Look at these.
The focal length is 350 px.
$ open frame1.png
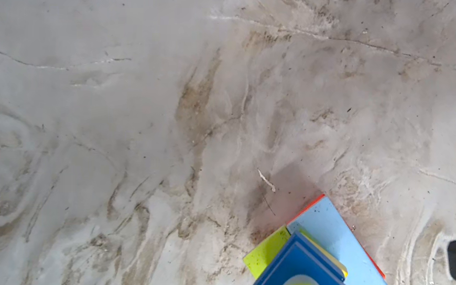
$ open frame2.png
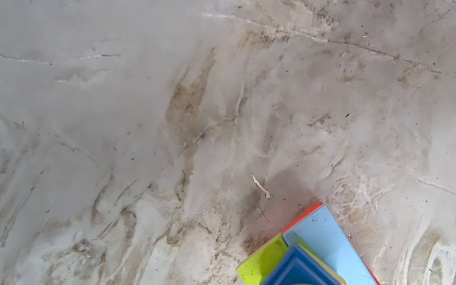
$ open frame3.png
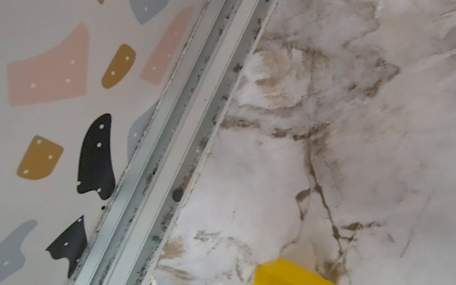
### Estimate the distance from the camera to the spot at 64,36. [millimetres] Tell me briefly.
The camera is 191 mm from the spot at 64,36.

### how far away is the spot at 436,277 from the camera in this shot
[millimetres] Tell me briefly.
It's roughly 134 mm from the lens.

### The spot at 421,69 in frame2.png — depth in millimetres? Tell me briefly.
223 mm or so.

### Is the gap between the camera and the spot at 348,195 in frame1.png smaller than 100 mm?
No.

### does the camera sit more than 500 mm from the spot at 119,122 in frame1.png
No.

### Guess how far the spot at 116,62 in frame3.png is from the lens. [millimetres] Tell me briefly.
The depth is 220 mm.

